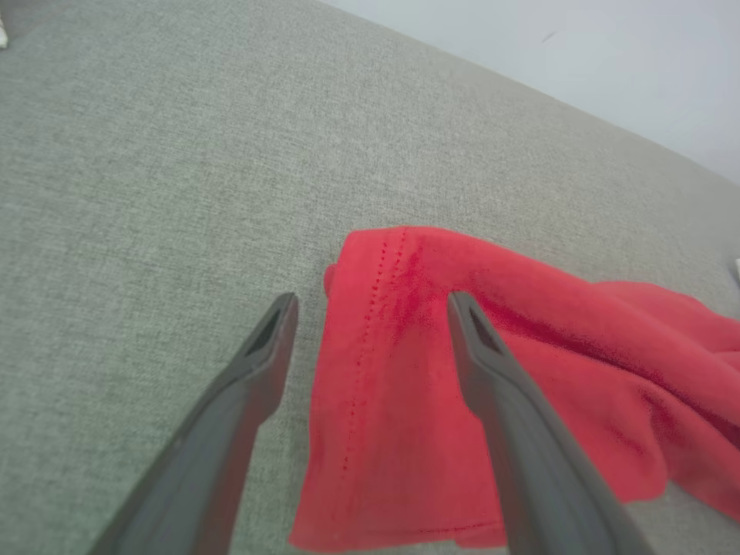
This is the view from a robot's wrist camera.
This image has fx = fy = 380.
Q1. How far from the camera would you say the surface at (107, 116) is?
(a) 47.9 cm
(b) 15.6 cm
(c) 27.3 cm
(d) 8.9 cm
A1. (b)

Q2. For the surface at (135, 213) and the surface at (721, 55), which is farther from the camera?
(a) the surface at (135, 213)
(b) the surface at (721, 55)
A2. (b)

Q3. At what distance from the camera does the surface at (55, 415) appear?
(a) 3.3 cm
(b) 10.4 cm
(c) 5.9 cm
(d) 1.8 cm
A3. (b)

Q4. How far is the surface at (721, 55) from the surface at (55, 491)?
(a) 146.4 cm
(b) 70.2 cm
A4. (b)

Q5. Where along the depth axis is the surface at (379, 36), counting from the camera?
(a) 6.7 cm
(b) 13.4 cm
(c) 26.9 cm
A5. (c)

